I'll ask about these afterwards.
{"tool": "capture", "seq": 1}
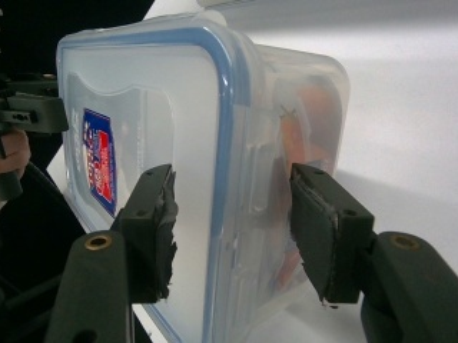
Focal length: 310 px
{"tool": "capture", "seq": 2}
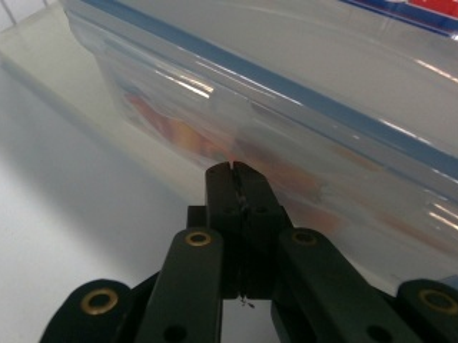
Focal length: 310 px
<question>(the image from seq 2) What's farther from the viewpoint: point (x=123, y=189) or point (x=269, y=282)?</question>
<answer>Point (x=123, y=189).</answer>
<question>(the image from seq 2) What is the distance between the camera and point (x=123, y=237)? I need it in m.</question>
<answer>Approx. 0.136 m.</answer>
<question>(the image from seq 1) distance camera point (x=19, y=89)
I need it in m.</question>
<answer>Approx. 0.241 m.</answer>
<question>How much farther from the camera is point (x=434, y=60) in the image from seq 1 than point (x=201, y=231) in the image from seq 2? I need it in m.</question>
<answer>0.110 m.</answer>
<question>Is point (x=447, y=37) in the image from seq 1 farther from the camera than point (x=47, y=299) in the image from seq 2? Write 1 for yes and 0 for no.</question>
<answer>1</answer>
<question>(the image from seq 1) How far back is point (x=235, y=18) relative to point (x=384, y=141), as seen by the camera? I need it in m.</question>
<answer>Approx. 0.150 m.</answer>
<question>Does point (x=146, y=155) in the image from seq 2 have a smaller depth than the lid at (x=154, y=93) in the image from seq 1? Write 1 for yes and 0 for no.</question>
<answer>0</answer>
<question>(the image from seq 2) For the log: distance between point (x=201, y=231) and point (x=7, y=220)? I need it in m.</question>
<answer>Approx. 0.114 m.</answer>
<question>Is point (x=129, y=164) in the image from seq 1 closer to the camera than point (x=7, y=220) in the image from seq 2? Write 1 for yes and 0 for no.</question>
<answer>0</answer>
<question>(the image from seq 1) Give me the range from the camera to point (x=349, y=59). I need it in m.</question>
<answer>Approx. 0.219 m.</answer>
